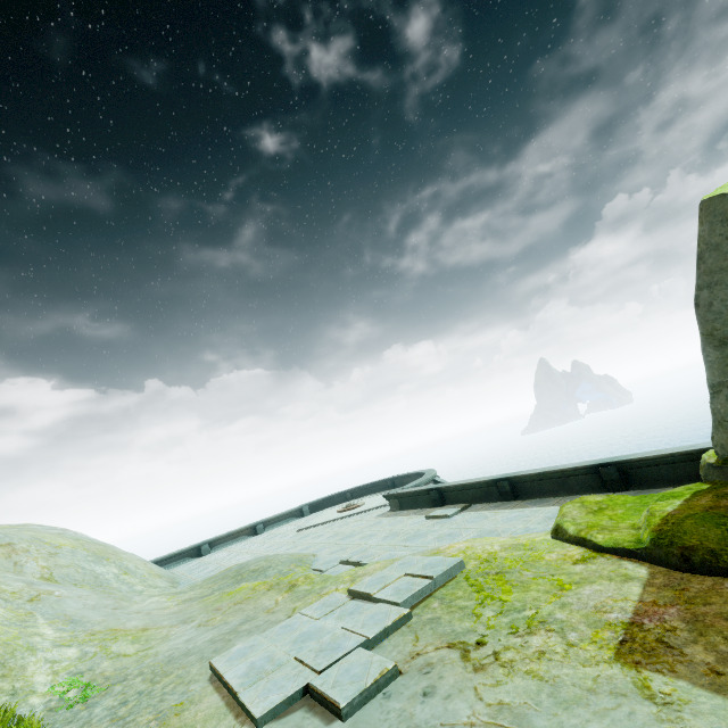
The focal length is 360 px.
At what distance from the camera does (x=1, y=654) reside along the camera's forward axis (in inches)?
268

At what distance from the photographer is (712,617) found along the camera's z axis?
11.8 feet

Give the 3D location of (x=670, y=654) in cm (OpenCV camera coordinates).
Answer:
(279, 264, 331)

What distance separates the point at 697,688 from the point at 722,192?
320 inches

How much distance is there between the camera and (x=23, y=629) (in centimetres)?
792

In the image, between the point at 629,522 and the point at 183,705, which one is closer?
the point at 183,705

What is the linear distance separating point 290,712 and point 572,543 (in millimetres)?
5049

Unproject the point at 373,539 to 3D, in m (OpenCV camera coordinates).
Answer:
(0.37, 6.70, 13.87)

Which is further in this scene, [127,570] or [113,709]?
[127,570]

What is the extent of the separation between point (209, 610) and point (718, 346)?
12.7 metres

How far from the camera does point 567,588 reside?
4.95 metres

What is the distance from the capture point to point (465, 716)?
3.36 metres

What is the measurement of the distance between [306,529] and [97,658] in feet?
48.8

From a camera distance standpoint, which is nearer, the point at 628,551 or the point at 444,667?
the point at 444,667

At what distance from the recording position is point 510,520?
1099 centimetres

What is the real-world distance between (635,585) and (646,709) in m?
2.05

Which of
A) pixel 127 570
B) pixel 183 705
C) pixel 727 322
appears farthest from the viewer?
pixel 127 570

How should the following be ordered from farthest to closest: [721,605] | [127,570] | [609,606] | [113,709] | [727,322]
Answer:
[127,570] > [727,322] > [113,709] > [609,606] > [721,605]

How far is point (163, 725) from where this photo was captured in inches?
184

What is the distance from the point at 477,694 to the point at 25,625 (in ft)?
33.4

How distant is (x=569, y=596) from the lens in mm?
4746

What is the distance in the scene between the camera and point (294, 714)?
413 cm

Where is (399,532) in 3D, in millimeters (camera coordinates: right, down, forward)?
(1346, 6345, 13672)
